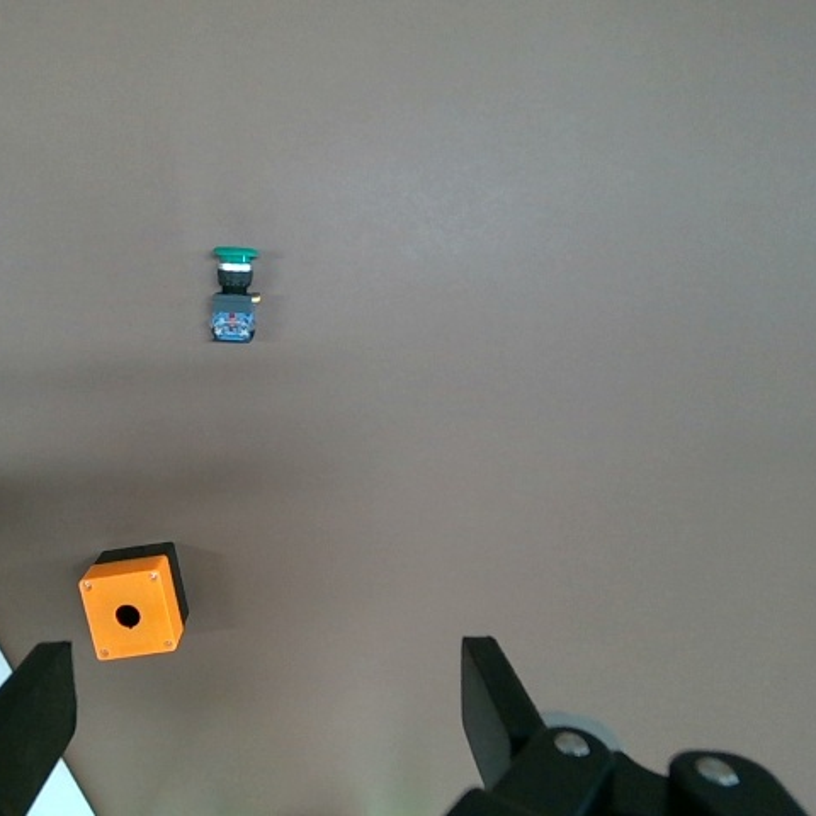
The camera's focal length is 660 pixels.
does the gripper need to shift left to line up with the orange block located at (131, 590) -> Yep.
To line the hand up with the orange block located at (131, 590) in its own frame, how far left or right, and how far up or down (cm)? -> Shift 14.1 cm left and 14.2 cm down.
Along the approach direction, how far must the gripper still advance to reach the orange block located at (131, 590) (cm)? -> 39.0 cm along the approach axis.
